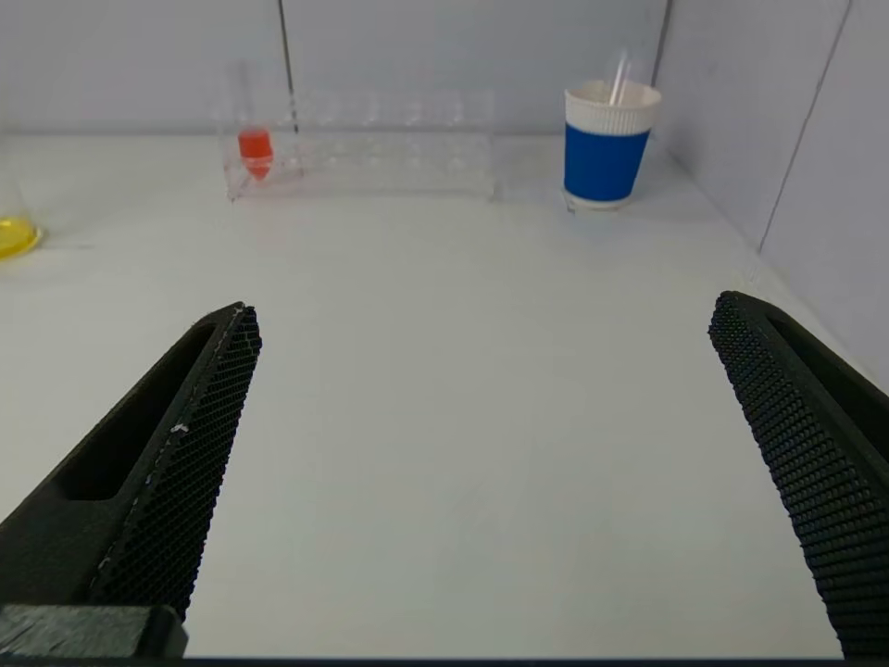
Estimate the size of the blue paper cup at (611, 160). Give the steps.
Real span ≈ 8.6 cm
Edge pixels: (611, 208), (612, 106)
Span in pixels = √((612 - 611)² + (208 - 106)²) = 102 px
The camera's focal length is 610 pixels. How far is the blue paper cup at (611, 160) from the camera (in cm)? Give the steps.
Distance from the camera = focal length · real span / span in pixels = 610 · 8.6 / 102 = 51.4 cm
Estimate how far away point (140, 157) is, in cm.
61.8
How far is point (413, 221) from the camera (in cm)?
49.8
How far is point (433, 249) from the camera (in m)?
0.461
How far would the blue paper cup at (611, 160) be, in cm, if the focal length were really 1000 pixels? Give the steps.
Distance from the camera = focal length · real span / span in pixels = 1000 · 8.6 / 102 = 84.3 cm
